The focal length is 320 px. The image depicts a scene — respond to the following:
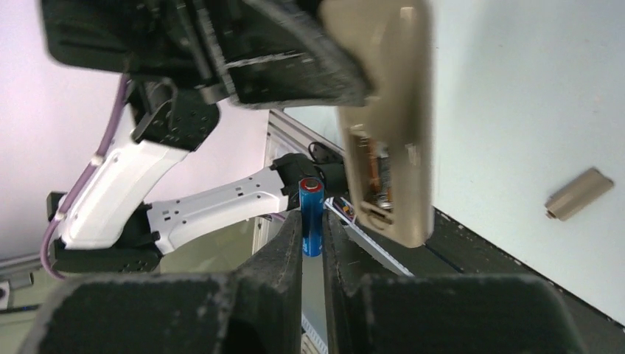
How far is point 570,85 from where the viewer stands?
0.308 m

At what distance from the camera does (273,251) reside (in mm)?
91

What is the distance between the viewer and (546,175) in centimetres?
33.7

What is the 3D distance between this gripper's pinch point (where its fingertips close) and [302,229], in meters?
0.039

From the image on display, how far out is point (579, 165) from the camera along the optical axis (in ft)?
1.027

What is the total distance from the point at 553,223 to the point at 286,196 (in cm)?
33.8

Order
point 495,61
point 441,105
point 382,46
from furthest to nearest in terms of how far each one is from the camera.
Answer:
point 441,105
point 495,61
point 382,46

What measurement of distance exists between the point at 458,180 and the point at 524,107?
0.118 metres

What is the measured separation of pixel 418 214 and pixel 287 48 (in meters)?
0.100

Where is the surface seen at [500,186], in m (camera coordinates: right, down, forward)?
(0.222, 0.009, 0.377)

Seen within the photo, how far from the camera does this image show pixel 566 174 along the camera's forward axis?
12.68 inches

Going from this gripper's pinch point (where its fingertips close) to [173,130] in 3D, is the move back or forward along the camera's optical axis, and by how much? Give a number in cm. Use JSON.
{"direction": "forward", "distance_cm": 12.2}

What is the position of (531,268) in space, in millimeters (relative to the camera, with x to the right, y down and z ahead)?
(251, 104, 364)

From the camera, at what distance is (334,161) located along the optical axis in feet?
1.968

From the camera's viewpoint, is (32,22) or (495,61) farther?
(32,22)

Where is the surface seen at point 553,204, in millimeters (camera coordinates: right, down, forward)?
(248, 27, 327)

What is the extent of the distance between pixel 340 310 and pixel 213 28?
0.151 meters

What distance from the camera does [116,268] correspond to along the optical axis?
0.379 m

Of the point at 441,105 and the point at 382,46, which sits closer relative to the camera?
the point at 382,46

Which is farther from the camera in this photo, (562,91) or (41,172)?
(41,172)

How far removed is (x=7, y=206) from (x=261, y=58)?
69.9 cm

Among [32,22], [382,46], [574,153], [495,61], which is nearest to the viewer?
[382,46]

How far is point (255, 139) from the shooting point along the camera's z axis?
820mm

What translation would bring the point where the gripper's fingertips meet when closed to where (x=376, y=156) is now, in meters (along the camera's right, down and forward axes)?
(0.031, -0.028, 0.006)

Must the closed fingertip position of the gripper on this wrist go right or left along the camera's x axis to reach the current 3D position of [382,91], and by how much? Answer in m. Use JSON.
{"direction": "right", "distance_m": 0.027}

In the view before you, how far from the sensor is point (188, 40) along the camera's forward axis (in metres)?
0.168
